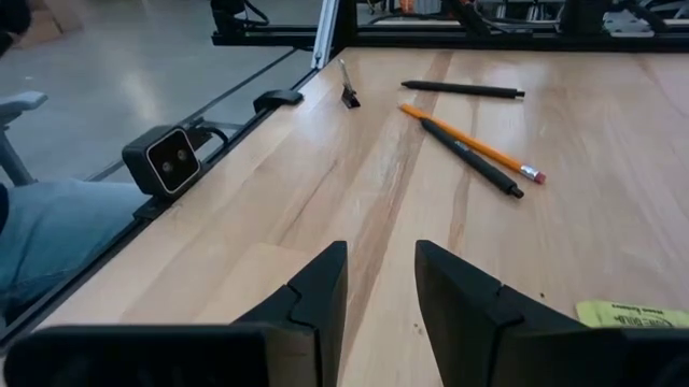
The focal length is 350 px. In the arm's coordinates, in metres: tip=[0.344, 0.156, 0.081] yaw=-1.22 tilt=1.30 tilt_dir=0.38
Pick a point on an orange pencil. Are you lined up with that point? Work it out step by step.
Orange pencil: pixel (470, 142)
Spot straight below the gripper: below the image
Error right in the image ≈ 0.095 m
Error up in the image ≈ 0.210 m
Image right, in the arm's axes = (cos(yaw), sin(yaw)) = (cos(-1.22), sin(-1.22)) = (0.344, -0.939)
Image up, in the arm's axes = (-sin(yaw), cos(yaw)) = (0.939, 0.344)
Move = error right · image right + error up · image up = 0.095 · (0.344, -0.939) + 0.210 · (0.939, 0.344) = (0.230, -0.017) m
Target = tip + move = (0.344, 0.156) + (0.230, -0.017) = (0.574, 0.139) m
Distance to move = √(0.230² + (-0.017)²) = 0.231 m
Lined up (within 0.02 m)? 0.231 ≥ 0.02, so no
